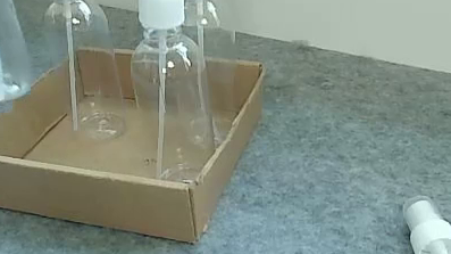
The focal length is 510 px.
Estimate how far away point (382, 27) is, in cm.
43.4
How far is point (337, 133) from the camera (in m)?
0.37
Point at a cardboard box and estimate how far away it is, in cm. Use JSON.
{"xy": [24, 163], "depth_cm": 28.6}
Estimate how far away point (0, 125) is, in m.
0.33
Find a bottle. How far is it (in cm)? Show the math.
Pixel: (168, 66)
Opposite edges: (132, 61), (198, 51)
Apparent size = √((198 − 132)² + (61 − 51)²) = 67 px
Physical size ≈ 3.6 cm
Distance from the camera = focal length × physical size ÷ apparent size = 510 × 3.6 ÷ 67 = 27.4 cm
